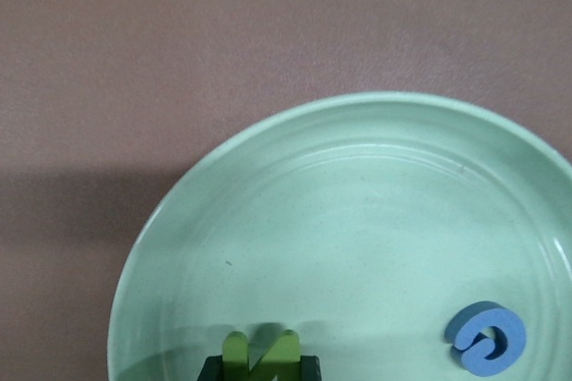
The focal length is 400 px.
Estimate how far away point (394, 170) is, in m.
0.15
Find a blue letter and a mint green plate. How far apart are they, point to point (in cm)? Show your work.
Blue letter: pixel (486, 339), depth ~ 16.4 cm
Mint green plate: pixel (387, 213), depth ~ 15.7 cm
Offset in the image plane ~ 6.8 cm
Depth offset = 16.4 - 15.7 = 0.7 cm
Total distance = sqrt(offset in the image plane**2 + depth offset**2) = sqrt(6.8**2 + 0.7**2) = 6.8 cm
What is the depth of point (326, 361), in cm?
16.8
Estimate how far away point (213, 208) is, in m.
0.15
